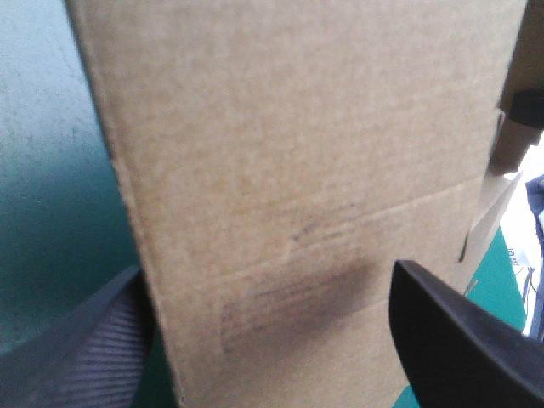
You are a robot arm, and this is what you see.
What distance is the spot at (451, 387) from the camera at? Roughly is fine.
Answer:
It's 0.09 m away.
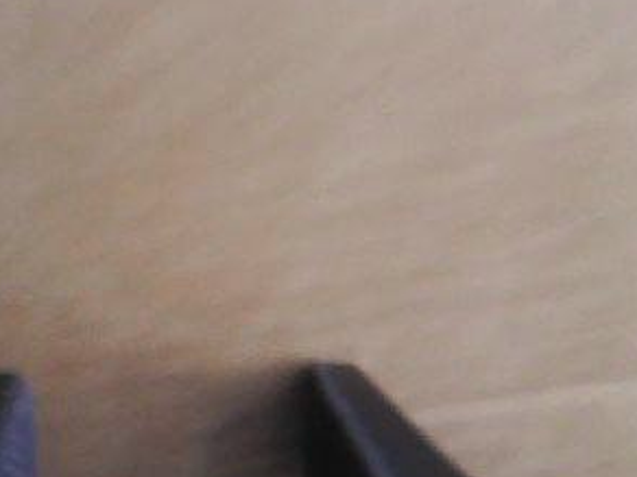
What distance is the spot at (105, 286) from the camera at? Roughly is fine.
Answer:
It's 0.11 m away.
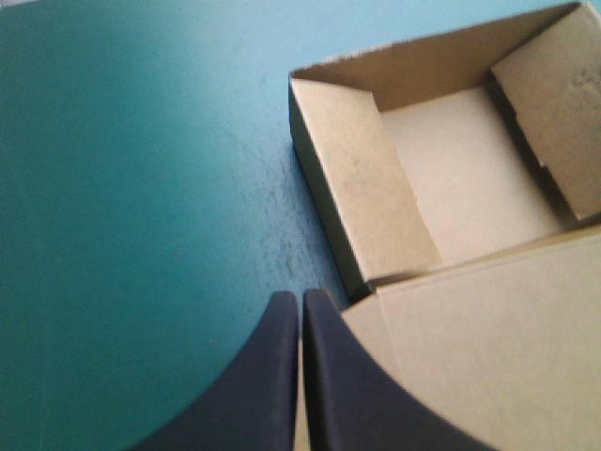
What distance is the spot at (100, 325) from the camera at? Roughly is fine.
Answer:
It's 0.41 m away.
